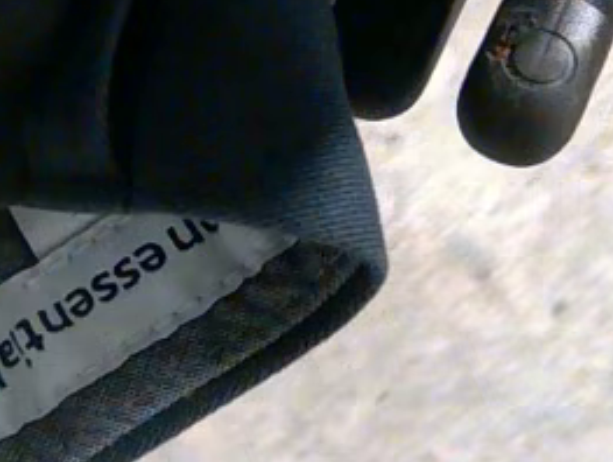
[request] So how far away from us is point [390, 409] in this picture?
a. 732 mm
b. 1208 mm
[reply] a
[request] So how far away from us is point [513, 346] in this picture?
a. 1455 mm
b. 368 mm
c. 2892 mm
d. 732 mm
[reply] d
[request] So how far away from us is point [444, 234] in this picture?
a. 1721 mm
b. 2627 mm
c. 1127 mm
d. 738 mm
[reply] d
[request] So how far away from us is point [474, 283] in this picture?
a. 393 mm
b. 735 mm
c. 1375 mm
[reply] b
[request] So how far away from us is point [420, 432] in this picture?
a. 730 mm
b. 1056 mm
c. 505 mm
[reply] a
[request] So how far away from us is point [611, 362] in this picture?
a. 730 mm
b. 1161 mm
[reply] a
